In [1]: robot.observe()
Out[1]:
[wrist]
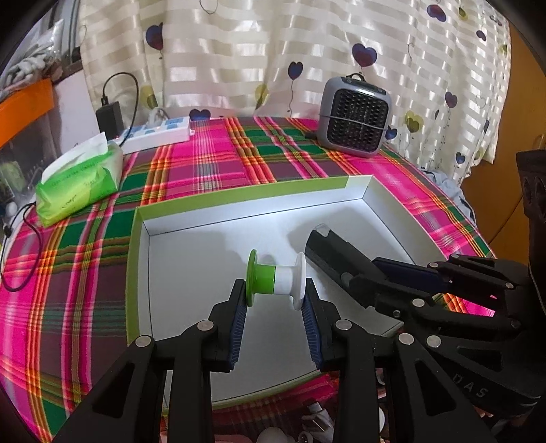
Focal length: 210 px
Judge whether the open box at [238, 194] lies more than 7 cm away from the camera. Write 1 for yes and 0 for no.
1
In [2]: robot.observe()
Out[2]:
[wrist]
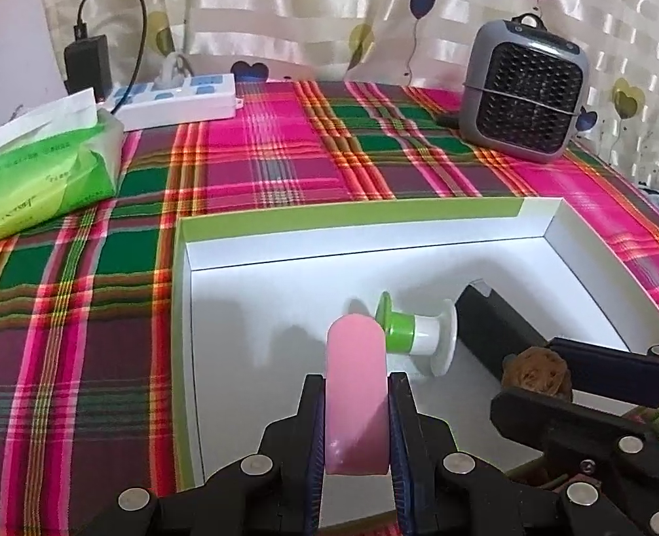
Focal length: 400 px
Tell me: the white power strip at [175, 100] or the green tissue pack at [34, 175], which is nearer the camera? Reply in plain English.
The green tissue pack is closest.
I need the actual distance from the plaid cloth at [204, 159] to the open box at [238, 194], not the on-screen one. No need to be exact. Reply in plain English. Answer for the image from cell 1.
approx 14 cm
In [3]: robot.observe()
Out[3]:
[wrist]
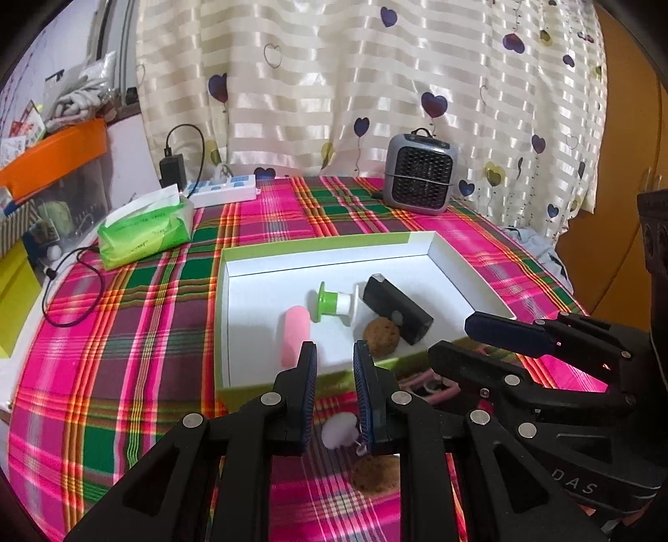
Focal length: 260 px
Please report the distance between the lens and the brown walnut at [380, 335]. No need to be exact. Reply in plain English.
19 cm.
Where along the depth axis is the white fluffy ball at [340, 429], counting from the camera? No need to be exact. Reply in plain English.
Somewhere near 13 cm.
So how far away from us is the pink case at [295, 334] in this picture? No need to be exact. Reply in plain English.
I'd say 18 cm.
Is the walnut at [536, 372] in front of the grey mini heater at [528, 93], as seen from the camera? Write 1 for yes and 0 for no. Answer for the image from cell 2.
1
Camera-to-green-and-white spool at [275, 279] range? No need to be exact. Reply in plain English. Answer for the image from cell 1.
11 cm, roughly.
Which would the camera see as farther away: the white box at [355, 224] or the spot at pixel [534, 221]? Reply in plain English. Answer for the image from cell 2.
That would be the spot at pixel [534, 221].
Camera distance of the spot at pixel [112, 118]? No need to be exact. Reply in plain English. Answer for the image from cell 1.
The depth is 24 cm.
